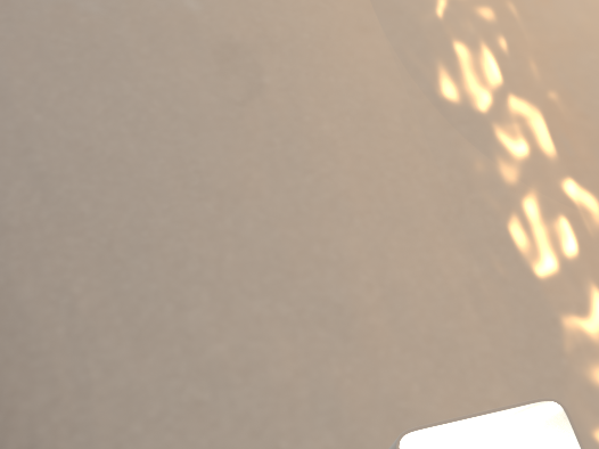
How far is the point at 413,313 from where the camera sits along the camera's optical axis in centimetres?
266

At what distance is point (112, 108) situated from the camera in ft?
9.50

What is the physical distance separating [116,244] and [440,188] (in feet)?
3.02

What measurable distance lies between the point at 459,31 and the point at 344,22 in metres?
0.36

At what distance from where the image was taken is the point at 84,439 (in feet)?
7.79

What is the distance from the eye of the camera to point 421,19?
127 inches

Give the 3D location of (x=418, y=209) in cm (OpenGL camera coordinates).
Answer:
(33, 4, -284)

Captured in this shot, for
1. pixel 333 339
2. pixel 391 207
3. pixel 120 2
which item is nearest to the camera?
pixel 333 339

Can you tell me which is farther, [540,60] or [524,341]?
[540,60]

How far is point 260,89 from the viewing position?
300 cm

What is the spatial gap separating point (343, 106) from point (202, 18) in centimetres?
52

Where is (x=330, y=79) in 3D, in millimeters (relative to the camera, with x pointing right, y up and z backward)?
(93, 430, -3048)

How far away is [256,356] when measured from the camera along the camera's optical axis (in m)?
2.54

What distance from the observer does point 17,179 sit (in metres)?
2.74

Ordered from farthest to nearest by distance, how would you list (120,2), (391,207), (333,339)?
(120,2), (391,207), (333,339)

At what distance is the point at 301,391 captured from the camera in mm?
2504

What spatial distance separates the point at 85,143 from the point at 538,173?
1.29 m

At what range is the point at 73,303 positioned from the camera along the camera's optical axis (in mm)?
2559

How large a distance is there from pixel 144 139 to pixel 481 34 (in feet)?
3.69

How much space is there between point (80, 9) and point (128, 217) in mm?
746

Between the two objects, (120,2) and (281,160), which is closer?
(281,160)

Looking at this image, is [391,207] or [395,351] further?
[391,207]

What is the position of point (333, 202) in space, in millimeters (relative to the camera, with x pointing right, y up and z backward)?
(93, 60, -2818)
